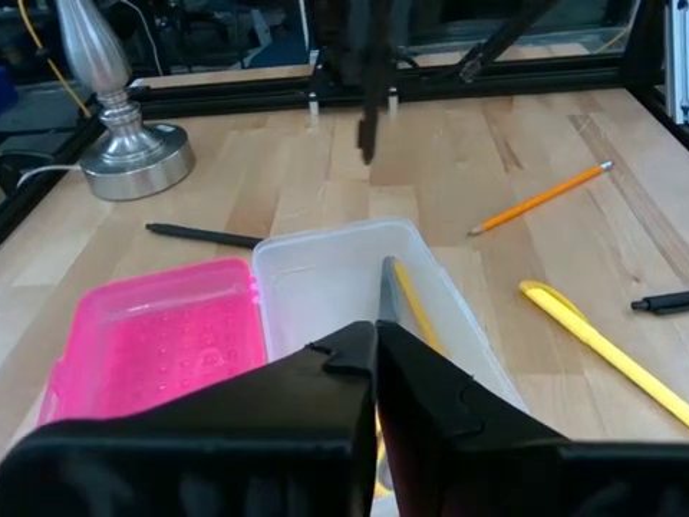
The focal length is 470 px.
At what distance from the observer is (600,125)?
1.839ft

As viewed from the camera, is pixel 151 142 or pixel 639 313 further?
pixel 151 142

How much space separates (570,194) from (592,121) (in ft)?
0.557

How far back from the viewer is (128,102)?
50.9 centimetres

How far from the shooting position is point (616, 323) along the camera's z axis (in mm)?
339

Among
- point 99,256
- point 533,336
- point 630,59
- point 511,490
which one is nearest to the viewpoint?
point 511,490

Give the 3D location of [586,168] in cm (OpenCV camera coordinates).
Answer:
(25.0, -9.3, 49.4)

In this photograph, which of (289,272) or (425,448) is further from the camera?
(289,272)

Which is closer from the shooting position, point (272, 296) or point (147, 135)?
point (272, 296)

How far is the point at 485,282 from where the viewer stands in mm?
379

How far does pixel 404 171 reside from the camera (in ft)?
1.697

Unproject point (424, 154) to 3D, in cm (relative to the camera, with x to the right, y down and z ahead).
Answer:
(9.1, -11.9, 54.1)

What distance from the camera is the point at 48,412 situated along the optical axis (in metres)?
0.281

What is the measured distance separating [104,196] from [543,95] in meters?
0.573

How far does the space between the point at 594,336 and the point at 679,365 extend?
52mm

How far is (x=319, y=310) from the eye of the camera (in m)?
0.366

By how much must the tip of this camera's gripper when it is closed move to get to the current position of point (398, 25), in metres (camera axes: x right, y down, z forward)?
(0.023, -0.142, 0.134)

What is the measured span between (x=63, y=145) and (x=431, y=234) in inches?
19.29

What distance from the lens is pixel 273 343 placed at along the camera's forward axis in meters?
0.316

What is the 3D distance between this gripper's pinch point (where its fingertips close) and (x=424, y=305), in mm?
254

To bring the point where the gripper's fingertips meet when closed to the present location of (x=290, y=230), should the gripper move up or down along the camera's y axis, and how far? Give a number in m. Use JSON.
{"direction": "up", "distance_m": 0.047}

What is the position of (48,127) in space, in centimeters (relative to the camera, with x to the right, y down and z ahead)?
(-191.7, -84.9, 289.1)

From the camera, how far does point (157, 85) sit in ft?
2.508

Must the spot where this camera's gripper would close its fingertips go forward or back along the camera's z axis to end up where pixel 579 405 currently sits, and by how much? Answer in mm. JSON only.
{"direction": "forward", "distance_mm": 184}

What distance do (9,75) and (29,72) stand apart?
0.132m

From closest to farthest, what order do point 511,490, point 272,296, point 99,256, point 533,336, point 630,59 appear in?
point 511,490
point 533,336
point 272,296
point 99,256
point 630,59

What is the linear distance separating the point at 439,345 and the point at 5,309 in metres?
0.375
